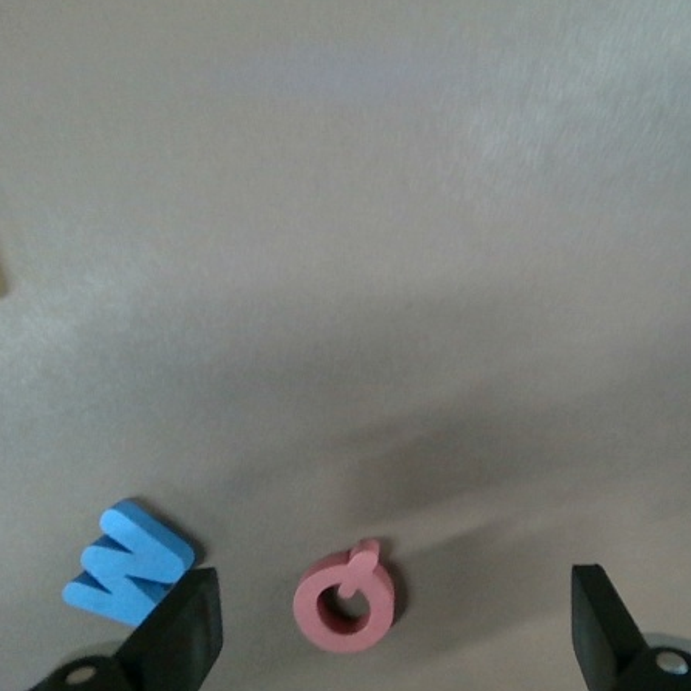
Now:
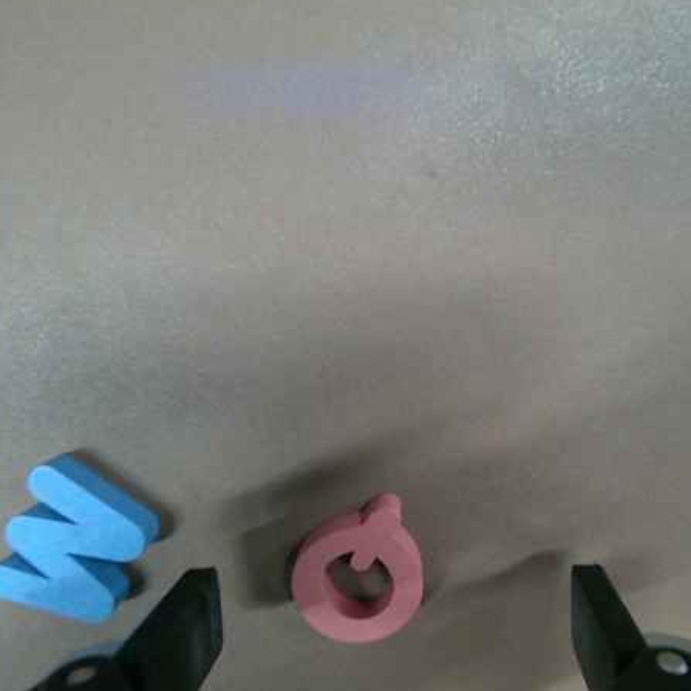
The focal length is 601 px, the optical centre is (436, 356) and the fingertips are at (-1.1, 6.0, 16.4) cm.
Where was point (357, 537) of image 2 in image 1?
[343, 572]
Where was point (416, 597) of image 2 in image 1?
[388, 619]
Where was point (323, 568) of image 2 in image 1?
[317, 595]
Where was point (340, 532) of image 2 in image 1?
[330, 568]
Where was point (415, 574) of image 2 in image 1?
[387, 604]
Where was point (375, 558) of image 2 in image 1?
[357, 589]
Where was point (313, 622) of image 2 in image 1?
[308, 636]
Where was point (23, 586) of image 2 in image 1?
[92, 598]
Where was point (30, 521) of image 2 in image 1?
[99, 550]
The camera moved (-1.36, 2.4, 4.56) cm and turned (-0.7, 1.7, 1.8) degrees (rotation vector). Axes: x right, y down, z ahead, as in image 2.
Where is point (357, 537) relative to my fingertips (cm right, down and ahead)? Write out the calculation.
In image 1: (343, 572)
Lens distortion: small
With the camera's turn undone = (343, 572) rotated by (0.7, -1.7, -1.8) degrees = (332, 568)
Disparity in y = 568 − 537 = 31 px
Pixels from centre = 568 − 356 = 212 px
Depth = (focal length × move down − pixels from centre × move ahead) ÷ disparity = (601 × 2.4 − 212 × 4.56) ÷ 31 = (1442.4 − 966.72) ÷ 31 = 475.68 ÷ 31 = 15.3 cm
Right of the camera = (x − centre x) × depth ÷ focal length = (357 − 436) × 15.3 ÷ 601 = -2.0 cm
Down from the camera = (y − centre y) × depth ÷ focal length = (537 − 356) × 15.3 ÷ 601 = 4.6 cm
Offset = (right, down, depth) − fingertips = (-2.0, 4.6, 15.3) − (-1.1, 6.0, 16.4) = (-0.9, -1.4, -1.1) cm
Between the fingers? maybe
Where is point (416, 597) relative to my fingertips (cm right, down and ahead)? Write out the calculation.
In image 1: (388, 619)
Lens distortion: small
With the camera's turn undone = (388, 619) rotated by (0.7, -1.7, -1.8) degrees = (378, 613)
Disparity in x = 378 − 416 = -38 px
Pixels from centre = 378 − 436 = -58 px
Depth = (focal length × move right − pixels from centre × move ahead) ÷ disparity = (601 × (-1.36) − (-58) × 4.56) ÷ (-38) = (-817.36 − (-264.48)) ÷ (-38) = -552.88 ÷ (-38) = 14.5 cm
Right of the camera = (x − centre x) × depth ÷ focal length = (416 − 436) × 14.5 ÷ 601 = -0.5 cm
Down from the camera = (y − centre y) × depth ÷ focal length = (597 − 356) × 14.5 ÷ 601 = 5.8 cm
Offset = (right, down, depth) − fingertips = (-0.5, 5.8, 14.5) − (-1.1, 6.0, 16.4) = (0.6, -0.2, -1.9) cm
Between the fingers? yes
